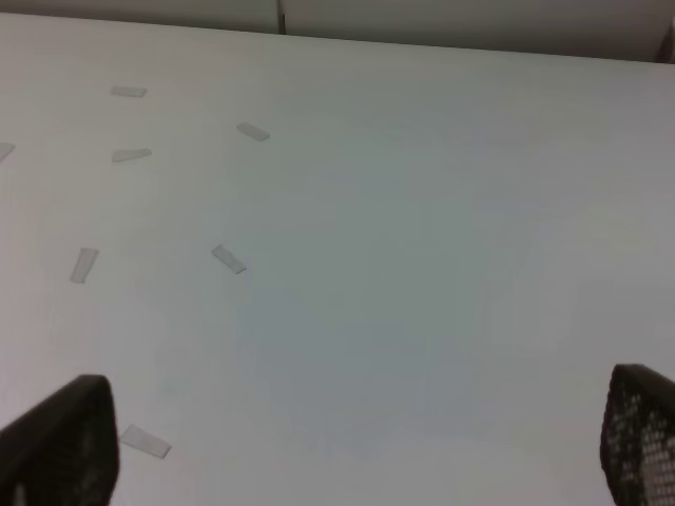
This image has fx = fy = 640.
- For the log: distance between the point at column 237, row 473 and the bare table at column 422, row 265 in meters? A rough figure will do.
- Roughly 0.20 m
- Which lies at a shorter distance from the camera: the point at column 237, row 473 or the bare table at column 422, row 265?
- The point at column 237, row 473
- Please identify which of the point at column 499, row 485 and the point at column 585, row 264 is nearest the camera.
- The point at column 499, row 485
- Find which of the point at column 398, row 335 and the point at column 51, row 198 lies farther from the camera.
- The point at column 51, row 198
- Need depth of the point at column 151, row 269 from the camera. Answer in meters. A rough figure will do.
- Roughly 0.46 m
- Range to the point at column 335, row 74 in meters? A rough figure will do.
- Roughly 0.64 m
- how far apart the point at column 151, row 269 and the point at column 585, row 264
Answer in meters. A rough figure will do.
- Roughly 0.32 m
